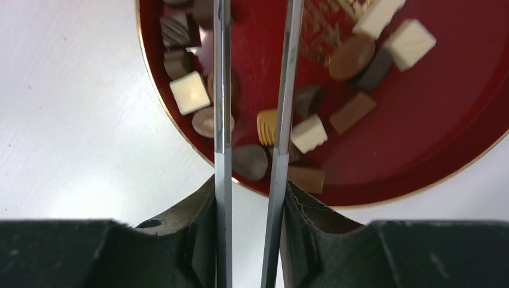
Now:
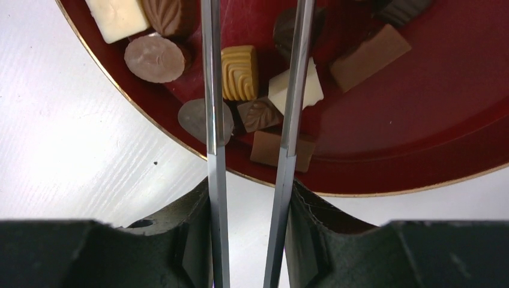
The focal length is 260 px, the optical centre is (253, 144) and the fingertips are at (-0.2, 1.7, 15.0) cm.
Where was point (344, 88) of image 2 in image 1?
[339, 131]
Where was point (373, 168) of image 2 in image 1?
[370, 187]
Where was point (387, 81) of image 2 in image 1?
[367, 126]
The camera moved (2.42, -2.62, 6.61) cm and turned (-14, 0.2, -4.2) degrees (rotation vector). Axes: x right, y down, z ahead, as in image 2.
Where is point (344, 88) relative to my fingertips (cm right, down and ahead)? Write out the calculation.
Match in image 1: (339, 131)
Lens distortion: small
Without the rotation = (339, 131) rotated by (14, -0.2, 4.2) degrees = (345, 72)
Disparity in y = 72 − 88 = -16 px
Pixels from centre = 72 − 144 = -72 px
Depth = (focal length × move down − pixels from centre × move ahead) / disparity = (260 × (-2.62) − (-72) × 6.61) / (-16) = (-681.2 − (-475.92)) / (-16) = -205.28 / (-16) = 12.8 cm
Right of the camera = (x − centre x) × depth / focal length = (344 − 253) × 12.8 / 260 = 4.5 cm
Down from the camera = (y − centre y) × depth / focal length = (88 − 144) × 12.8 / 260 = -2.8 cm
Offset = (right, down, depth) − fingertips = (4.5, -2.8, 12.8) − (-0.2, 1.7, 15.0) = (4.7, -4.5, -2.2) cm
Would the fingertips close on that exact spot? no
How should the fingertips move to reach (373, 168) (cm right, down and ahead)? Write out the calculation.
Match in image 1: (370, 187)
Lens distortion: small
Without the rotation = (370, 187) rotated by (14, -0.2, 4.2) degrees = (366, 131)
Disparity in y = 131 − 168 = -37 px
Pixels from centre = 131 − 144 = -13 px
Depth = (focal length × move down − pixels from centre × move ahead) / disparity = (260 × (-2.62) − (-13) × 6.61) / (-37) = (-681.2 − (-85.93)) / (-37) = -595.27 / (-37) = 16.1 cm
Right of the camera = (x − centre x) × depth / focal length = (373 − 253) × 16.1 / 260 = 7.4 cm
Down from the camera = (y − centre y) × depth / focal length = (168 − 144) × 16.1 / 260 = 1.5 cm
Offset = (right, down, depth) − fingertips = (7.4, 1.5, 16.1) − (-0.2, 1.7, 15.0) = (7.6, -0.2, 1.1) cm
Would the fingertips close on that exact spot? no
